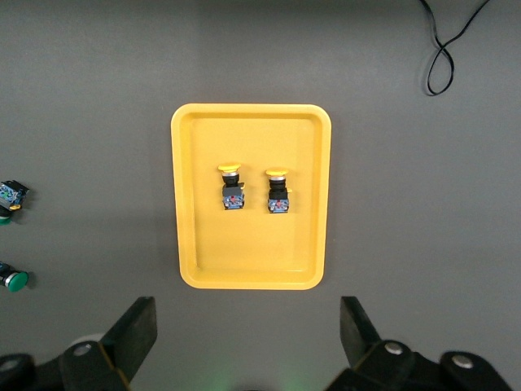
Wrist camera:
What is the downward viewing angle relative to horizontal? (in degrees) 77
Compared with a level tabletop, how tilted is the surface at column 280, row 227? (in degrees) 0
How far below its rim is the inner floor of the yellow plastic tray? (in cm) 2.9
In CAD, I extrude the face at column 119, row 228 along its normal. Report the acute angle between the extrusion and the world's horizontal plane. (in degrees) 90
